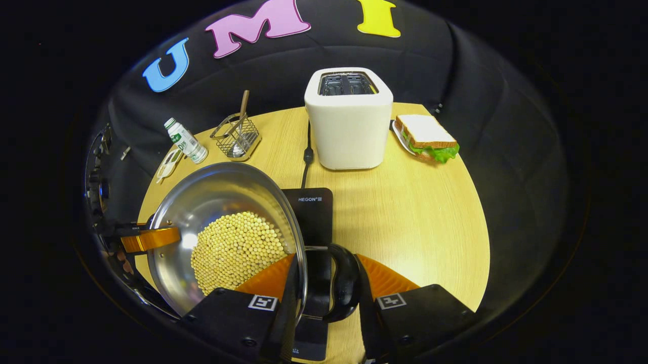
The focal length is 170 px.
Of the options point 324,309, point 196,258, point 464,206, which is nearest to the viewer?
point 324,309

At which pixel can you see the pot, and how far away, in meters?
(217, 192), 0.201 meters

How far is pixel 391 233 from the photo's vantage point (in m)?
0.223

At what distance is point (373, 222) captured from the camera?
238 mm

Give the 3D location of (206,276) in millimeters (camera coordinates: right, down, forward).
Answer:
(-177, 154, 158)

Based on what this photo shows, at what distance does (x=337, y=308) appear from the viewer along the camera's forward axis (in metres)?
0.085

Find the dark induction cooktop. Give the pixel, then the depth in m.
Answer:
(314, 207), 0.219 m

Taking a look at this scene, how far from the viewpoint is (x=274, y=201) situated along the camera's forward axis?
162 mm

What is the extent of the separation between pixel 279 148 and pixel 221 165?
0.214 meters

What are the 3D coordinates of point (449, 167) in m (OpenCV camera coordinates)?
(0.257, -0.043, 0.263)

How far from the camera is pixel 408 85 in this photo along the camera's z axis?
0.482 meters

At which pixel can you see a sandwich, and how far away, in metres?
(428, 136), 0.246 metres

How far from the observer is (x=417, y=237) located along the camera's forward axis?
210 mm

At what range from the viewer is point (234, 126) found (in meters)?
0.301

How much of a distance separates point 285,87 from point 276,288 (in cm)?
67.0

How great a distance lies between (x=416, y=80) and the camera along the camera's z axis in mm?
451

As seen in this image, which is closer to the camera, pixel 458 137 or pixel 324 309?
pixel 324 309

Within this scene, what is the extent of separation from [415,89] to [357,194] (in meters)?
0.617

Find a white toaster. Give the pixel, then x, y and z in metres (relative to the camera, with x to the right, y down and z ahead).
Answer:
[349,121], at (0.031, -0.091, 0.187)

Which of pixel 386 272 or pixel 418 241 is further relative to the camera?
pixel 418 241

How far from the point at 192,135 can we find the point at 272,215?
0.437 m
